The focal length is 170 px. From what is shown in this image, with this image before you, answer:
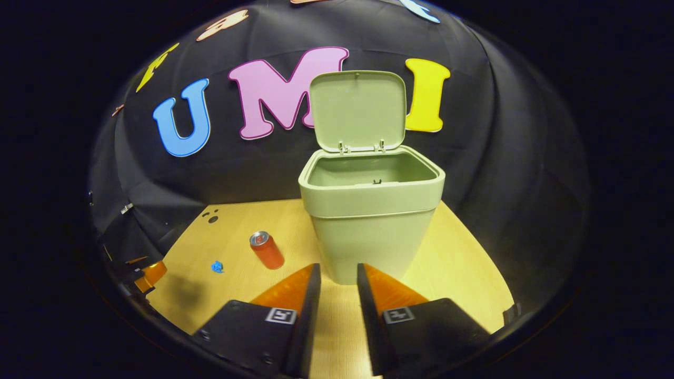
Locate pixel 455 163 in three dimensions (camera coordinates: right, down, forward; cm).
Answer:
(47.5, -14.2, 55.4)

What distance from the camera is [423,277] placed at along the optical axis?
31.1cm

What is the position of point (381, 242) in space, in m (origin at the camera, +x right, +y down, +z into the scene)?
(0.065, 0.079, 0.232)

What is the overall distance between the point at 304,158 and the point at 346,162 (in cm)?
23.4

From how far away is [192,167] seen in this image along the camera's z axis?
509mm

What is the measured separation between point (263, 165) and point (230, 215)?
32.4 cm

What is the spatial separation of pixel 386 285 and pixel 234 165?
0.636 meters

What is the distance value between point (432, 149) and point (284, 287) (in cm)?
61.7

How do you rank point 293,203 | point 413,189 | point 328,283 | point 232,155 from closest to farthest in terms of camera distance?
point 413,189, point 328,283, point 232,155, point 293,203

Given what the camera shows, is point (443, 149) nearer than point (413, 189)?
No

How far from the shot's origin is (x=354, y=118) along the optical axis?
31.2 cm

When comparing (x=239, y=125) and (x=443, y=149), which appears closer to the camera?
(x=239, y=125)

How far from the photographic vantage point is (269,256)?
14.31 inches

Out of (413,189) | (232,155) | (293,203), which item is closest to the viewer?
(413,189)

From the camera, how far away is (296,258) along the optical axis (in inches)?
16.93

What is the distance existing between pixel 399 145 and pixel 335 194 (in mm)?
240

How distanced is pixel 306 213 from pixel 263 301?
54.0 centimetres

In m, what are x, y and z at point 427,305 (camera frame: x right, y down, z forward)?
(0.048, 0.067, 0.062)

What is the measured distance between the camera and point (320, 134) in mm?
335

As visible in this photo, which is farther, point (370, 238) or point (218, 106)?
point (218, 106)

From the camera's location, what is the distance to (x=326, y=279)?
1.172ft

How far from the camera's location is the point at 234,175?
22.73 inches

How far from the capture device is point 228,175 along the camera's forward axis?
1.880 feet
